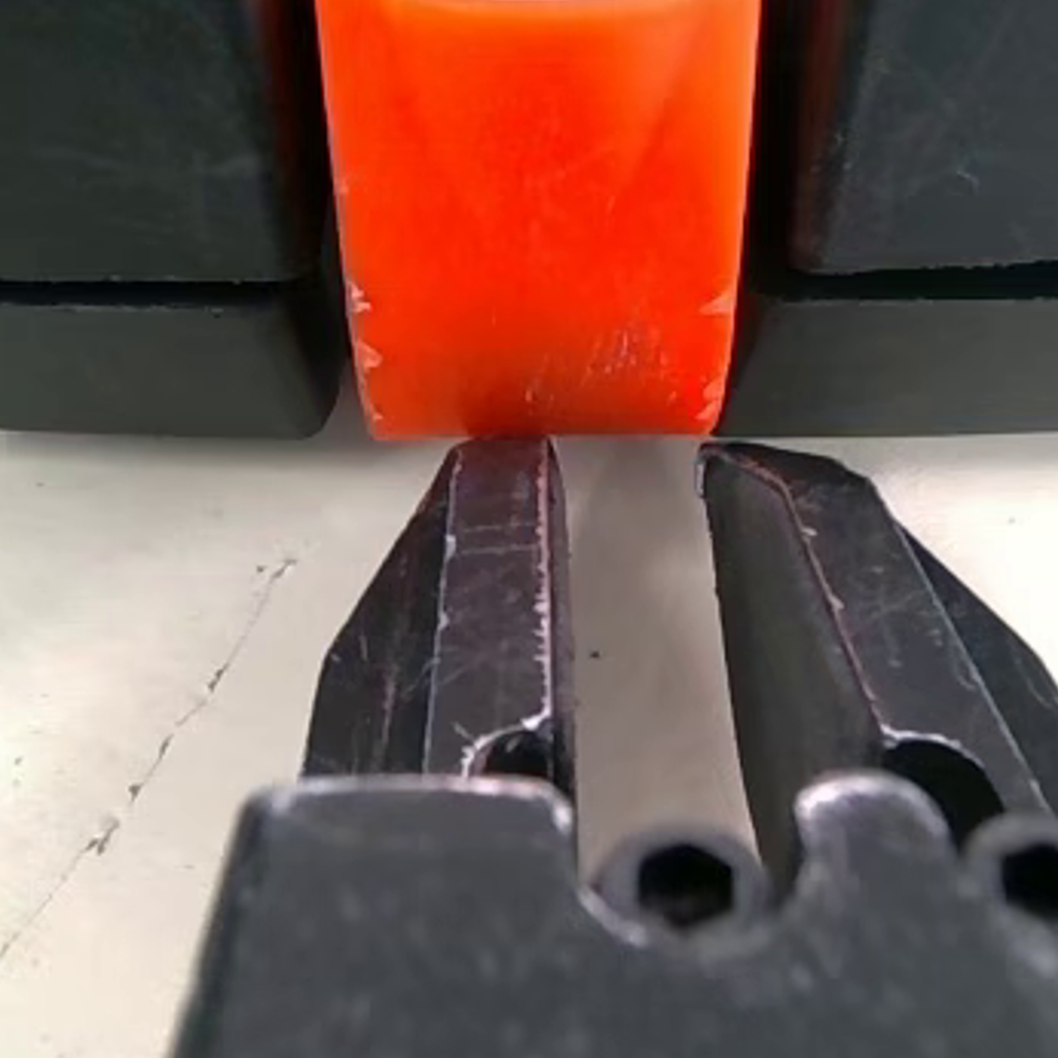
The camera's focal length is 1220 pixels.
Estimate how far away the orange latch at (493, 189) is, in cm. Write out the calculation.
Physical span ≈ 2.6 cm
Endpoints: (334, 189), (747, 189)
Span in pixels = 747 - 334 = 413 px
Distance from the camera = focal length * physical span / span in pixels = 1220 * 2.6 / 413 = 7.7 cm
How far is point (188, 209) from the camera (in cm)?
8.0
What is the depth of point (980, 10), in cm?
6.6
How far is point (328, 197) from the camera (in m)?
0.086
